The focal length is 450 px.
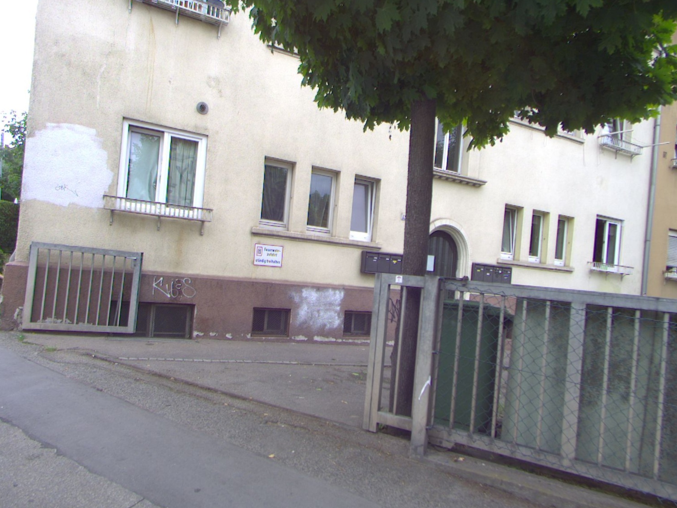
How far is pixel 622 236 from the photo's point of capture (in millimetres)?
11858

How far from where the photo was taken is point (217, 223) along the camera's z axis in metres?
6.91

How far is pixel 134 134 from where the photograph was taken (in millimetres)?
6564

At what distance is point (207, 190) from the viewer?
6.83 m

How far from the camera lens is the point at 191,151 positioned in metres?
6.85

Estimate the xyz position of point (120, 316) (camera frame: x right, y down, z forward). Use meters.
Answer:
(-3.12, 0.85, 6.23)

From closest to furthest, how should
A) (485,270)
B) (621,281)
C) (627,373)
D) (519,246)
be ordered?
(627,373)
(485,270)
(519,246)
(621,281)

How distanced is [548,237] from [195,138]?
26.4ft

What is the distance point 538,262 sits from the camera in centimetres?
1052

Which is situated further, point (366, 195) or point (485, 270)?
point (485, 270)

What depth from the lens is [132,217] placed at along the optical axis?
6337mm

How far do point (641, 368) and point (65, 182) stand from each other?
659 centimetres

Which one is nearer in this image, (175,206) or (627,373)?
(627,373)

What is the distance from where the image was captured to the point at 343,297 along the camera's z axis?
787cm

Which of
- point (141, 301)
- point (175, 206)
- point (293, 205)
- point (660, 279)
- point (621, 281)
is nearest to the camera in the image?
point (141, 301)

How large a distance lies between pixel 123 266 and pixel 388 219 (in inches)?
182

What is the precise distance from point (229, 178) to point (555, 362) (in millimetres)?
5395

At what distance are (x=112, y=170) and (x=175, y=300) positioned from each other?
1.98 meters

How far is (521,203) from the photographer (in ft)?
32.8

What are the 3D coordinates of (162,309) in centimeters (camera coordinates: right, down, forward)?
(-265, 80, 655)

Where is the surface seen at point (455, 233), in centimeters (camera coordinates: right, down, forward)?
(232, -38, 903)

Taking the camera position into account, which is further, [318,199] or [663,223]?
[663,223]

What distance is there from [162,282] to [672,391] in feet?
19.3
